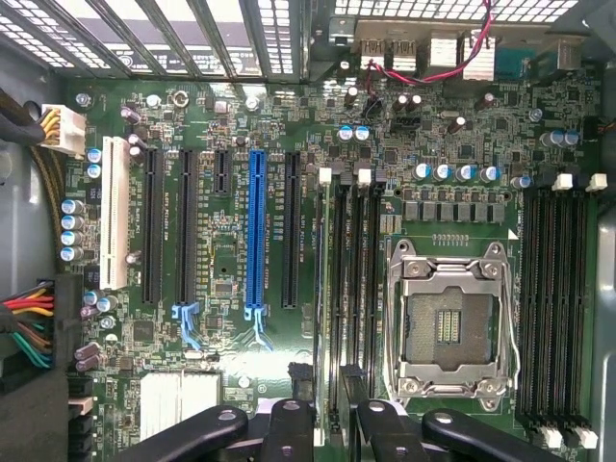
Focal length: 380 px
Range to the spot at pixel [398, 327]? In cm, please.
The depth is 22.6 centimeters.

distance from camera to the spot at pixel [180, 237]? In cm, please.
Depth: 22.1 centimeters.

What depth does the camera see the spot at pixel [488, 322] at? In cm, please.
The depth is 22.7 centimeters.

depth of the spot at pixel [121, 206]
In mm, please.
The spot at pixel [121, 206] sits about 216 millimeters away.

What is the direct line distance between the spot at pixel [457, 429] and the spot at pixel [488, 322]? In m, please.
My estimate is 0.159 meters.

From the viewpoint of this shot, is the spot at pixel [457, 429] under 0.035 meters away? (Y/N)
N.

